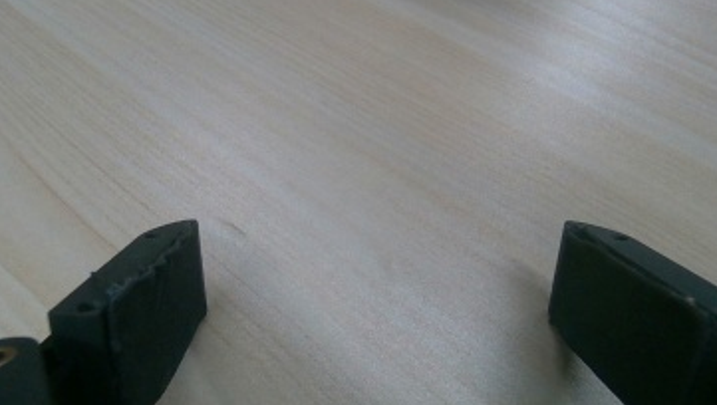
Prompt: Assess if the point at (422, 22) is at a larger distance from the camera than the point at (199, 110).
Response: Yes

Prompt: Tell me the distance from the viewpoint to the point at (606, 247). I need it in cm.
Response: 7.7cm

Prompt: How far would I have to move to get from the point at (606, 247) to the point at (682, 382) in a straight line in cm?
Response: 2.3cm

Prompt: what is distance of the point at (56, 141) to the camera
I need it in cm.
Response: 12.4cm

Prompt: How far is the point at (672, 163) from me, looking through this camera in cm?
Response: 12.9cm

